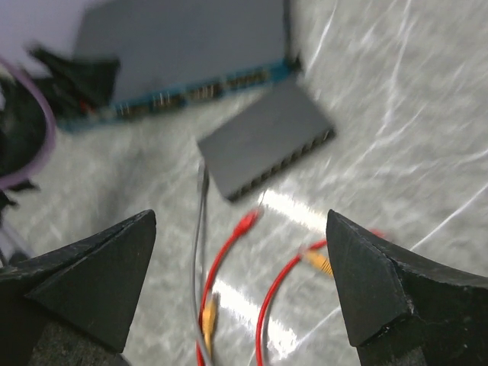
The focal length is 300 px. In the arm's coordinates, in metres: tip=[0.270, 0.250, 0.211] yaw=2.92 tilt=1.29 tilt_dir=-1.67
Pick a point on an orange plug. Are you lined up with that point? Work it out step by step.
Orange plug: pixel (318, 263)
Going straight down, the gripper lands at: (317, 262)
Gap right in the image ≈ 0.001 m
Gap up in the image ≈ 0.000 m
Image right, in the arm's axes = (cos(yaw), sin(yaw)) = (cos(2.92), sin(2.92)) = (-0.976, 0.220)
Image up, in the arm's axes = (-sin(yaw), cos(yaw)) = (-0.220, -0.976)
Move = gap right × image right + gap up × image up = 0.001 × (-0.976, 0.220) + 0.000 × (-0.220, -0.976) = (-0.001, 0.000) m
Target = tip + move = (0.270, 0.250) + (-0.001, 0.000) = (0.269, 0.250) m
Distance to move = √((-0.001)² + 0.000²) = 0.001 m
Lined up (within 0.02 m)? 0.001 < 0.02, so yes
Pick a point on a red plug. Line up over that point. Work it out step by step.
Red plug: pixel (245, 223)
Going straight down, the gripper lands at: (317, 262)
Gap right in the image ≈ -0.083 m
Gap up in the image ≈ 0.052 m
Image right, in the arm's axes = (cos(yaw), sin(yaw)) = (cos(2.92), sin(2.92)) = (-0.976, 0.220)
Image up, in the arm's axes = (-sin(yaw), cos(yaw)) = (-0.220, -0.976)
Move = gap right × image right + gap up × image up = -0.083 × (-0.976, 0.220) + 0.052 × (-0.220, -0.976) = (0.070, -0.069) m
Target = tip + move = (0.270, 0.250) + (0.070, -0.069) = (0.340, 0.181) m
Distance to move = √(0.070² + (-0.069)²) = 0.098 m
Lined up already (within 0.02 m)? 0.098 ≥ 0.02, so no
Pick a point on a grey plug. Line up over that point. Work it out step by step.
Grey plug: pixel (201, 177)
Going straight down, the gripper lands at: (317, 262)
Gap right in the image ≈ -0.152 m
Gap up in the image ≈ 0.123 m
Image right, in the arm's axes = (cos(yaw), sin(yaw)) = (cos(2.92), sin(2.92)) = (-0.976, 0.220)
Image up, in the arm's axes = (-sin(yaw), cos(yaw)) = (-0.220, -0.976)
Move = gap right × image right + gap up × image up = -0.152 × (-0.976, 0.220) + 0.123 × (-0.220, -0.976) = (0.121, -0.153) m
Target = tip + move = (0.270, 0.250) + (0.121, -0.153) = (0.391, 0.097) m
Distance to move = √(0.121² + (-0.153)²) = 0.195 m
Lined up already (within 0.02 m)? 0.195 ≥ 0.02, so no
